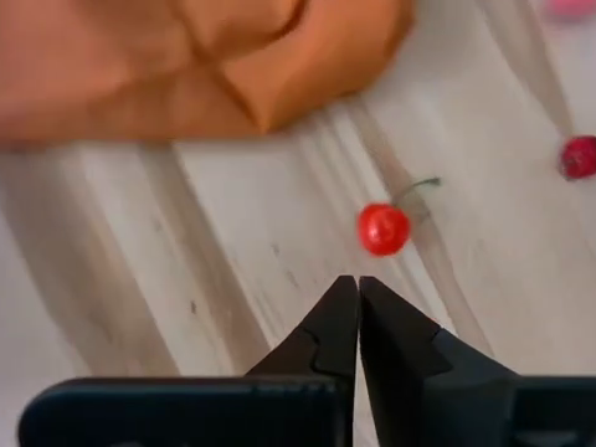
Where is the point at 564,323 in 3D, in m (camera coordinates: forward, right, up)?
(0.206, 0.145, -0.054)

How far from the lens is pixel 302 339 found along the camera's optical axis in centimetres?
6.9

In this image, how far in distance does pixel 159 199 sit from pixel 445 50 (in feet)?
0.567

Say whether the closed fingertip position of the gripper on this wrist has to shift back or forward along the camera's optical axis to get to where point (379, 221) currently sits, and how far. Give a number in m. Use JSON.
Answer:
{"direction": "forward", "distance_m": 0.084}

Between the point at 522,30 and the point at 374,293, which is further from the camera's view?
the point at 522,30

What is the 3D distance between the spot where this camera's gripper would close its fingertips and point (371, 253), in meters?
0.100

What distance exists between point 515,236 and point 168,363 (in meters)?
0.192

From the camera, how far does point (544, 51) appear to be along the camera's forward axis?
21.8 cm

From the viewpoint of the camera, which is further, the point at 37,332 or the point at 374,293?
the point at 37,332

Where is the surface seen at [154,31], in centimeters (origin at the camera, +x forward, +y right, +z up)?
(18.6, -6.4, 8.7)

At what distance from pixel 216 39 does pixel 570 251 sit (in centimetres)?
21.5

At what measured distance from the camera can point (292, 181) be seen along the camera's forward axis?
21.0 centimetres

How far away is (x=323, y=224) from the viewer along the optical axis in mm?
208

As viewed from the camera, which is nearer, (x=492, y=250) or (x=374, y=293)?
(x=374, y=293)

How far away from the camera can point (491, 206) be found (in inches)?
8.29

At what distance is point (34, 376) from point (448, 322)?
206 millimetres

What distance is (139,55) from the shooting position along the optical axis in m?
0.180

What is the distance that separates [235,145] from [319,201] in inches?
2.05

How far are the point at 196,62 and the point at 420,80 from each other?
0.116 m

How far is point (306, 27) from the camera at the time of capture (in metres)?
0.192

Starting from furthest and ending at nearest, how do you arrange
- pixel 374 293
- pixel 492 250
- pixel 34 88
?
pixel 492 250, pixel 34 88, pixel 374 293

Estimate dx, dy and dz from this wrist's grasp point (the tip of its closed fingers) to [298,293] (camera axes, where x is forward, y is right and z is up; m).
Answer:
(0.097, -0.017, -0.016)

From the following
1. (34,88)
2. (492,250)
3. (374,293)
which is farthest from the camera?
(492,250)

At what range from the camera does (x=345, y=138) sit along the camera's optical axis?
0.696 feet

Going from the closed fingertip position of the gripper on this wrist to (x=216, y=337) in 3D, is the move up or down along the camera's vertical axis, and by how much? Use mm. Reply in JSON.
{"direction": "down", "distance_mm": 36}

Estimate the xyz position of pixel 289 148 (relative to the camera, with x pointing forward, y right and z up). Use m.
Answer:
(0.211, -0.004, 0.039)

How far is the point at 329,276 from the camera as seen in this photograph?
206 millimetres
